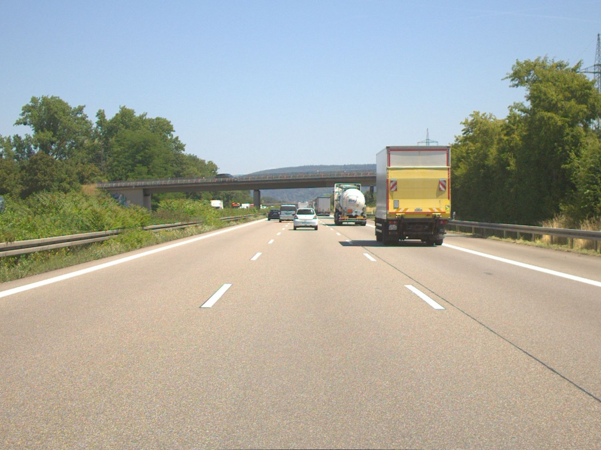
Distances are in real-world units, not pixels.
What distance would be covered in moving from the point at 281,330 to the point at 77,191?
31.8 metres

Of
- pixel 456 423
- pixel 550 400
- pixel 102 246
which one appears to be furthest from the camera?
pixel 102 246

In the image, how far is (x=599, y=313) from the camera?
18.6 meters

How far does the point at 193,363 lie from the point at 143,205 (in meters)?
40.0

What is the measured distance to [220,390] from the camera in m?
10.7

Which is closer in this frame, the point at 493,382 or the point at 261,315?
the point at 493,382

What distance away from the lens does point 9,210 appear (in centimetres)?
3343

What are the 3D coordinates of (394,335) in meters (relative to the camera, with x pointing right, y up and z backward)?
(1.11, -1.30, -15.21)

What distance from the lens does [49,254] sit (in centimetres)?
3117

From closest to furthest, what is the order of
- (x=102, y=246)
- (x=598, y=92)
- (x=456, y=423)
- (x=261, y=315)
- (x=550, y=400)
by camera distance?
(x=456, y=423), (x=550, y=400), (x=261, y=315), (x=102, y=246), (x=598, y=92)

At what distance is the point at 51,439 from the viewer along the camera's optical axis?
845cm

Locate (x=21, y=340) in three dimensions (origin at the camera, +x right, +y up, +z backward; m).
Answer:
(-3.11, -1.28, -14.38)

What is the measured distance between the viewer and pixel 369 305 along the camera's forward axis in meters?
19.4

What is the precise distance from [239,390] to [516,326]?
6788mm

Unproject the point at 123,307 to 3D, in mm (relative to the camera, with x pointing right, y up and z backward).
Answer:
(-2594, -1203, -18845)

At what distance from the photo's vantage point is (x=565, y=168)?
6581 cm

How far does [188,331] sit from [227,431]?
677 cm

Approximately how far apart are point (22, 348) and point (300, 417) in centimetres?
531

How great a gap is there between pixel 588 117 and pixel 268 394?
185 ft

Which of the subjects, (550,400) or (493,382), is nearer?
(550,400)

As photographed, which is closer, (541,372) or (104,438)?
(104,438)

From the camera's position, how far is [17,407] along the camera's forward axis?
9663mm

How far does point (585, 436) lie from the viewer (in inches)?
339
